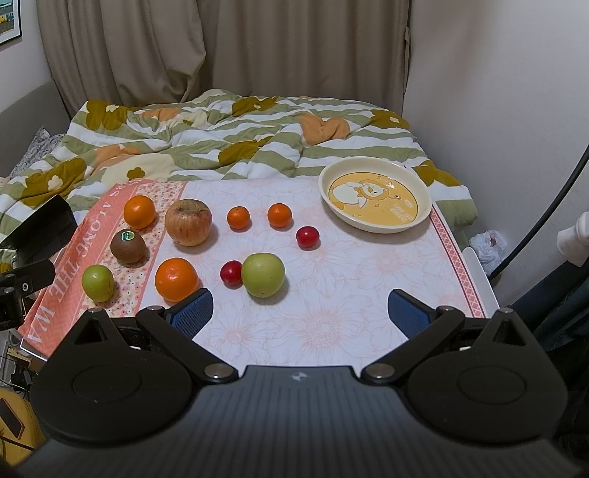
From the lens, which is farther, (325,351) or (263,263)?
(263,263)

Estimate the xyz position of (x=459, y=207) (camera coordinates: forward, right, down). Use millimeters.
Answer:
(635, 425, -48)

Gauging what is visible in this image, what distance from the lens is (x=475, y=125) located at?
0.814 m

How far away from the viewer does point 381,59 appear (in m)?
1.314

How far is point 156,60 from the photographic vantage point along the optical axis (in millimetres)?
1147

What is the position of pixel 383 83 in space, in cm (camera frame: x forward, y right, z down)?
(142.6, 50.3, -84.6)

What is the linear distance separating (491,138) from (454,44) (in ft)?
1.457

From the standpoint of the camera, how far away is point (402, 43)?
114.9cm

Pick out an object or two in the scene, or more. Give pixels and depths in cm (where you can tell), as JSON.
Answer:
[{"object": "empty cream plate", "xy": [375, 198], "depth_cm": 47.5}, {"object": "pink floral tablecloth", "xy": [331, 316], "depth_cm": 32.1}, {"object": "wall", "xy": [515, 110], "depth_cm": 59.5}, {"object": "large apple", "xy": [187, 222], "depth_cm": 35.5}, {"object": "black cable", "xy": [550, 213]}, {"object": "kiwi", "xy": [127, 246], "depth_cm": 34.6}]

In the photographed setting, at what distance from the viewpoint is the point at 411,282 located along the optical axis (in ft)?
1.166

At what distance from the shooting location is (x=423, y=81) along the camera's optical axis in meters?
1.118

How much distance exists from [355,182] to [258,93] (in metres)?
1.245

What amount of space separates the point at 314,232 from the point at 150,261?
251 millimetres

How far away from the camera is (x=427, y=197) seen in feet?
1.458

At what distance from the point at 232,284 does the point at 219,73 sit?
1.399 meters

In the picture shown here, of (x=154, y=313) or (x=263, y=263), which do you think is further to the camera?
(x=263, y=263)

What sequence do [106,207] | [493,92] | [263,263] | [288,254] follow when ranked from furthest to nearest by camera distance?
[493,92] > [106,207] > [288,254] > [263,263]

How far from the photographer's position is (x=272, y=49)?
127.9 centimetres
